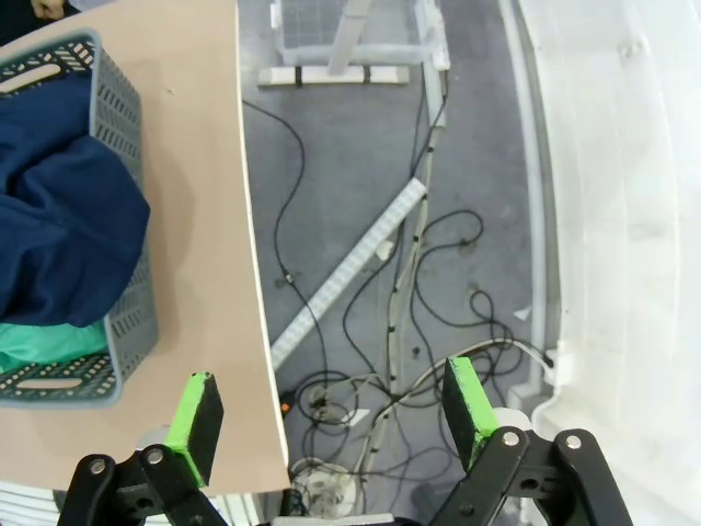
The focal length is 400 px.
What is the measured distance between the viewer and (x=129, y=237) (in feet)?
0.837

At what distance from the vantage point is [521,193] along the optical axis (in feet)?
4.515

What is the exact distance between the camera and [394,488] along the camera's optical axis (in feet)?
4.605

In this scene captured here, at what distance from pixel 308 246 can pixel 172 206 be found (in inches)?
36.27

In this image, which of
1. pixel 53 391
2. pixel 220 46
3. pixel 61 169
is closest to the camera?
pixel 61 169

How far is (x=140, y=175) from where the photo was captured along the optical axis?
355mm

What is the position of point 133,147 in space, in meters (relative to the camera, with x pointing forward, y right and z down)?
(0.330, -0.208, -0.121)

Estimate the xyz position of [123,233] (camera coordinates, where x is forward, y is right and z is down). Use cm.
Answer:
(25.1, -16.1, -2.8)

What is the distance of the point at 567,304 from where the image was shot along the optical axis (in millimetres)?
1311

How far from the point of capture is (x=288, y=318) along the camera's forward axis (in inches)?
51.42

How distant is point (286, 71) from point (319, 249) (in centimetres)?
60.5

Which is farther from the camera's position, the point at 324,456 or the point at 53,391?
the point at 324,456

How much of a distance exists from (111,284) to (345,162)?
1.108 metres

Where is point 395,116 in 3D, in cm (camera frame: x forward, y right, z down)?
(128.6, 15.6, -53.6)

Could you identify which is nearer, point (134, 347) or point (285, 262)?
point (134, 347)

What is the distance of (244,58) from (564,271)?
1.363 meters

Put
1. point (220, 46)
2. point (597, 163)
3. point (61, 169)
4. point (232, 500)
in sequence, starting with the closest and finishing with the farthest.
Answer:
point (61, 169), point (220, 46), point (232, 500), point (597, 163)

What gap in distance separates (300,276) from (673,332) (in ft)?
3.781

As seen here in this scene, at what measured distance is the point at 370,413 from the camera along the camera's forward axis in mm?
1364

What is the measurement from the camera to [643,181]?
2.899 ft

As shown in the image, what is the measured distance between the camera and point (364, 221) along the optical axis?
1305mm

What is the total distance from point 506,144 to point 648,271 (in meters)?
0.703

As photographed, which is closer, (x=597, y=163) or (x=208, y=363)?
(x=208, y=363)
